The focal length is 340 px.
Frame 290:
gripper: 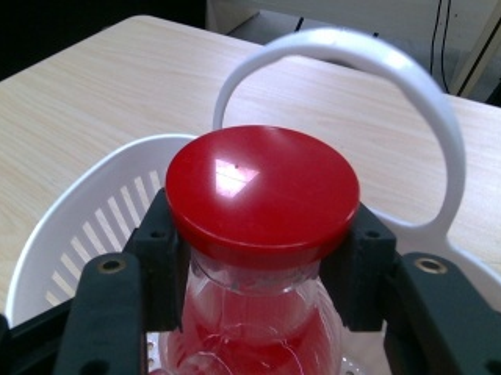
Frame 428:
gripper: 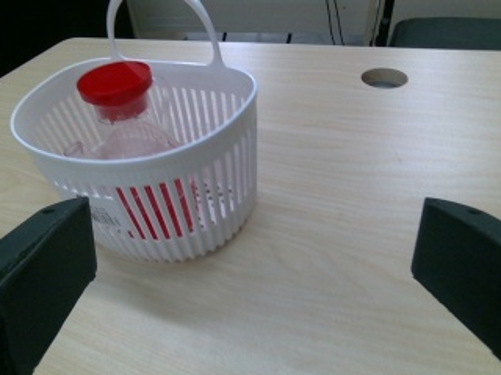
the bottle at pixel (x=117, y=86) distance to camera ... 17.6 cm
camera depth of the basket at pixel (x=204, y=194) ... 19.4 cm
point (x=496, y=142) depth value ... 30.9 cm
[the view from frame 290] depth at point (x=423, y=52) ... 168.1 cm
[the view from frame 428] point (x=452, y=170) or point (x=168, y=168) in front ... point (x=168, y=168)
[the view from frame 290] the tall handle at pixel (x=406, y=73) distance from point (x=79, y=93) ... 35.7 cm
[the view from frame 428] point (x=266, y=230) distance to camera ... 25.4 cm
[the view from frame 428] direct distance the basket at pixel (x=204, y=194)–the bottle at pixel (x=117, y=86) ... 7.5 cm
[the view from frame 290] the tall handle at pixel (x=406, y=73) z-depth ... 9.1 cm
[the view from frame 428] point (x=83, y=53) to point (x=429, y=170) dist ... 53.1 cm
